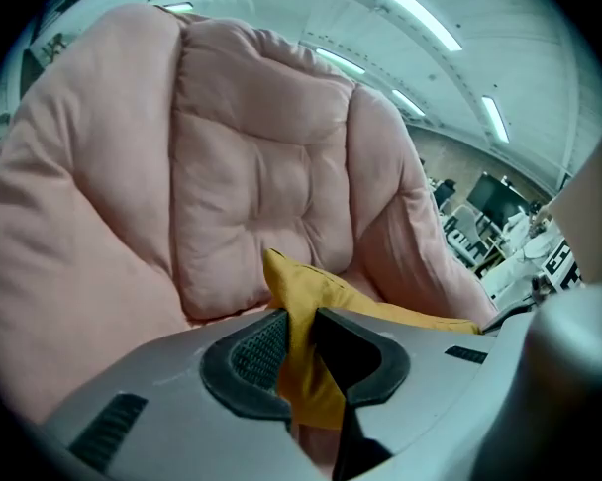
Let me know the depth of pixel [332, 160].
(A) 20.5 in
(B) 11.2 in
B
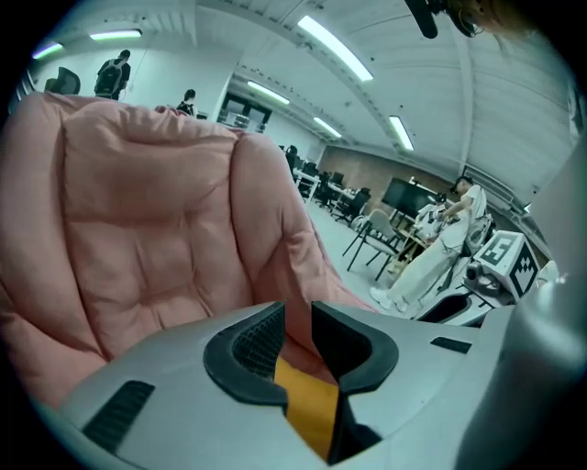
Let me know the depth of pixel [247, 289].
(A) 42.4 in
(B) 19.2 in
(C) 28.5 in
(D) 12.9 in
D
